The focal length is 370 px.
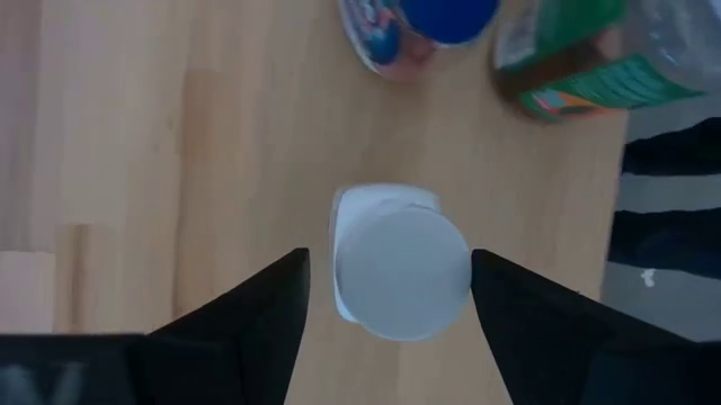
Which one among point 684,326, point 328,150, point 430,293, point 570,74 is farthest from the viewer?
point 684,326

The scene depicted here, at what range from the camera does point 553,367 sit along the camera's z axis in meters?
0.07

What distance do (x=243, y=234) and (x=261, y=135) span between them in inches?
3.48

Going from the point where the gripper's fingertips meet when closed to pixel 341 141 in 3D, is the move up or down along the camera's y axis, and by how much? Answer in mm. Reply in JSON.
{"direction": "up", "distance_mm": 51}

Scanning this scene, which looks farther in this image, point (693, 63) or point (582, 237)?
point (582, 237)

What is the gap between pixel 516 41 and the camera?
0.17 metres

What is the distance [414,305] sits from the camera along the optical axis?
10.0 centimetres

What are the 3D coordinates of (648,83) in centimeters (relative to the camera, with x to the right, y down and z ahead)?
(9.5, -4.1, 12.0)

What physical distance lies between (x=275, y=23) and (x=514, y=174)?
0.787 ft

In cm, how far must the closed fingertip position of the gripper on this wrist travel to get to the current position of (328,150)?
8.9

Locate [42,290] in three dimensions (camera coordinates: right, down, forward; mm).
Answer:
(-267, 71, 301)

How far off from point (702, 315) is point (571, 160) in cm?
163.6

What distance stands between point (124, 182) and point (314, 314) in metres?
0.22

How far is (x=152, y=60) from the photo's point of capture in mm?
300

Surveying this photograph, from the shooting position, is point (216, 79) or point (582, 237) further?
point (216, 79)

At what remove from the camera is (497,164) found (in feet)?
0.64

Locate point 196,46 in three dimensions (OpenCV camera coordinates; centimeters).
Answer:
(-14.0, -13.4, 30.4)

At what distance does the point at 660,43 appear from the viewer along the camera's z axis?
0.11m

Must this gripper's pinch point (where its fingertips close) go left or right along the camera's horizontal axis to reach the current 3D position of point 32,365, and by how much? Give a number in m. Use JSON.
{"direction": "left", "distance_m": 0.041}

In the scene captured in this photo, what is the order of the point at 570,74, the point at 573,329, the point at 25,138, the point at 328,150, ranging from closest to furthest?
the point at 573,329, the point at 570,74, the point at 328,150, the point at 25,138

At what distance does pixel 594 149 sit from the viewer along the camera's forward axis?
0.666 feet

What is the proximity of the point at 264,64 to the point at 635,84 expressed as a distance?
273mm

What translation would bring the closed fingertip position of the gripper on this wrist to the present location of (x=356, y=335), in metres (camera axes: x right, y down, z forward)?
(-0.013, 0.049, 0.081)

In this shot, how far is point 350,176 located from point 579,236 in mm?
135

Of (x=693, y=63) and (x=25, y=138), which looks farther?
(x=25, y=138)

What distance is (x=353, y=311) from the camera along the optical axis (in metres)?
0.10

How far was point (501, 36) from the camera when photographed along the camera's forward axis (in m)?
0.18
